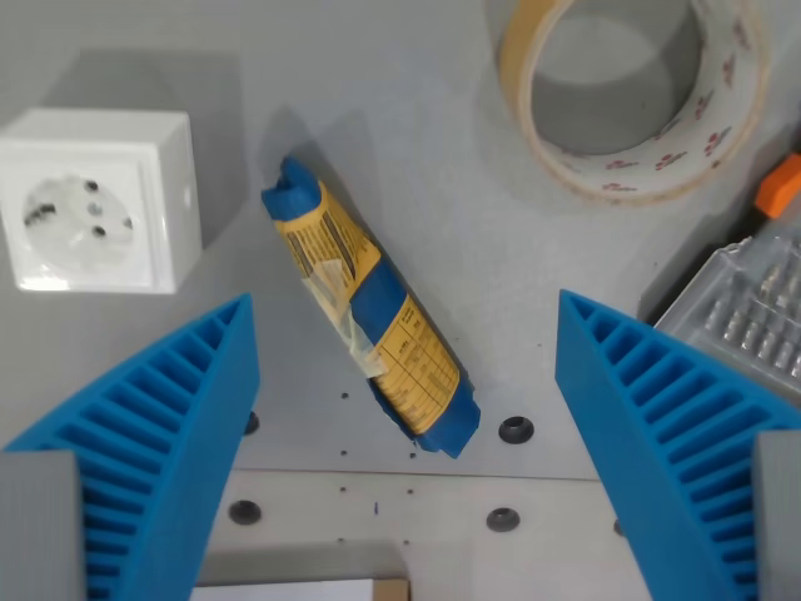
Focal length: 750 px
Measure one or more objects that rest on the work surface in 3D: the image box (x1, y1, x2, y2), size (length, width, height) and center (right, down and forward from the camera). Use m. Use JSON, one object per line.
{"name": "blue and yellow wrapper", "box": [262, 158, 481, 457], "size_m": [0.148, 0.033, 0.036], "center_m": [-0.010, 0.005, 0.334]}

